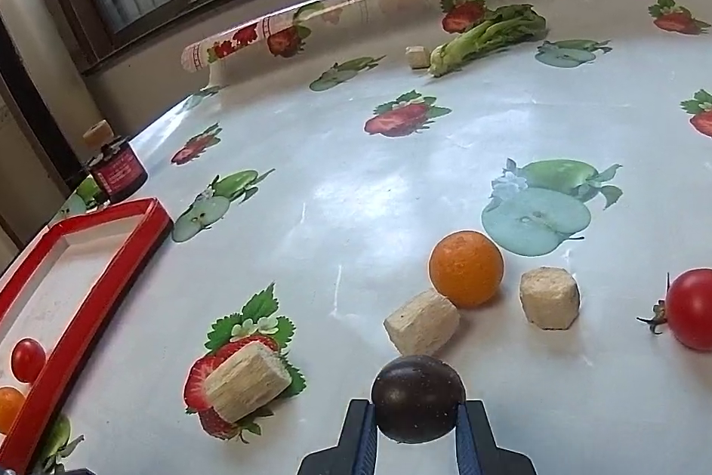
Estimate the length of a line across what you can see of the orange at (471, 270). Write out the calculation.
Real size ≈ 3.4 cm
Edges: (438, 244), (496, 291)
Size in the image = √((496 − 438)² + (291 − 244)²) = 75 px
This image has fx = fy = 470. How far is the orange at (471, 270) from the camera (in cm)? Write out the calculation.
Distance = focal length × real size / size in the image = 470 × 3.4 / 75 = 21.3 cm
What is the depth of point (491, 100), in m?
0.36
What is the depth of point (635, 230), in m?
0.23
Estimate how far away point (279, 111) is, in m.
0.48
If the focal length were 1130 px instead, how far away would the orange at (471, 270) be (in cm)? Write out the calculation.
Distance = focal length × real size / size in the image = 1130 × 3.4 / 75 = 51.2 cm
